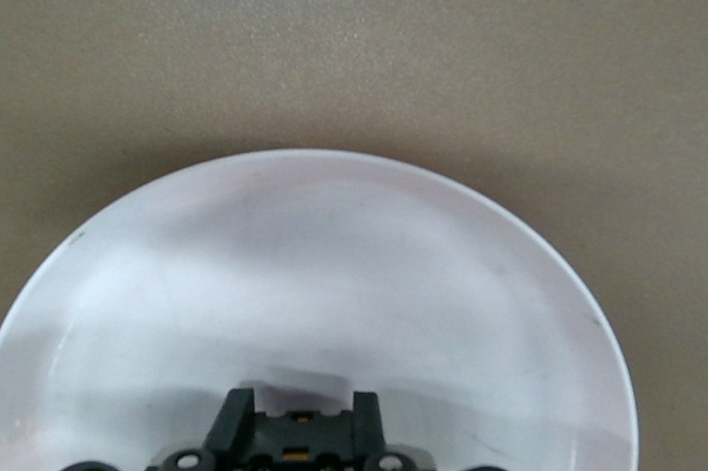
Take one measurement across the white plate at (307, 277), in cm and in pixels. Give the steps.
Physical size ≈ 16.2 cm
Edges: (5, 320), (622, 357)
Apparent size = √((622 - 5)² + (357 - 320)²) = 618 px
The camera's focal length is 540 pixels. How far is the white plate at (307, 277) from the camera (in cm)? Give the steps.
Depth = focal length · physical size / apparent size = 540 · 16.2 / 618 = 14.2 cm
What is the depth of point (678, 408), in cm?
16.6
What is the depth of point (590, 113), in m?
0.147
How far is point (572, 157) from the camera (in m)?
0.149
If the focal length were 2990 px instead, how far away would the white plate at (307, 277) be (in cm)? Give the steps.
Depth = focal length · physical size / apparent size = 2990 · 16.2 / 618 = 78.4 cm
